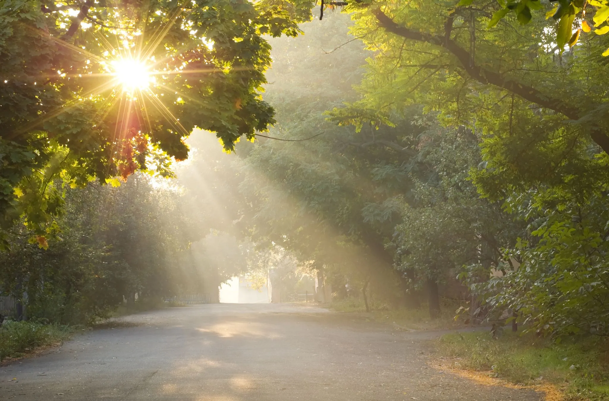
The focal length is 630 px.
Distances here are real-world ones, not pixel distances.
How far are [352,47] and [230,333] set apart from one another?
14115 mm

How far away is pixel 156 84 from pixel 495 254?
13.2m

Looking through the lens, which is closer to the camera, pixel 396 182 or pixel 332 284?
pixel 396 182

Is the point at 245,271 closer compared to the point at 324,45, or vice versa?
the point at 324,45

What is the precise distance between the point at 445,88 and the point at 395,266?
15137 mm

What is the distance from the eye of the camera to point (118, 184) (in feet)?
31.6

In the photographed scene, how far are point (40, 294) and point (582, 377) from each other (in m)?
16.3

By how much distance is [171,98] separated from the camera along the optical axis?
769cm

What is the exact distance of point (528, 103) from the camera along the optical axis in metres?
10.8

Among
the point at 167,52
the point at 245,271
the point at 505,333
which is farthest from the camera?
the point at 245,271

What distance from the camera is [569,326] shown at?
31.6 feet

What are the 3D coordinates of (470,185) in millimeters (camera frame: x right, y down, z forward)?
(4617, -406, 17422)

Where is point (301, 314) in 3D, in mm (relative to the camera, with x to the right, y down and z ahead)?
(-187, 6251, 34156)

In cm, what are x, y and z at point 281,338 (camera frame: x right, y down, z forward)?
(-67, 410, 1855)

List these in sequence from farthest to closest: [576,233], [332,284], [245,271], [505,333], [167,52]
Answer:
1. [245,271]
2. [332,284]
3. [505,333]
4. [576,233]
5. [167,52]

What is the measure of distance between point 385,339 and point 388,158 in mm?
9467

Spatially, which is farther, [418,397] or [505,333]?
[505,333]

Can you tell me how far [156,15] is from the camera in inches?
309

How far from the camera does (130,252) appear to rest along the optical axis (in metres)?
29.0

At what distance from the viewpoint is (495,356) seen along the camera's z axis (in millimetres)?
12539

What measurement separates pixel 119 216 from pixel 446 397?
2129cm

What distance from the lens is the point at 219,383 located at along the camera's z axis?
9961 mm

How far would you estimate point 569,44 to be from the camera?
380 centimetres
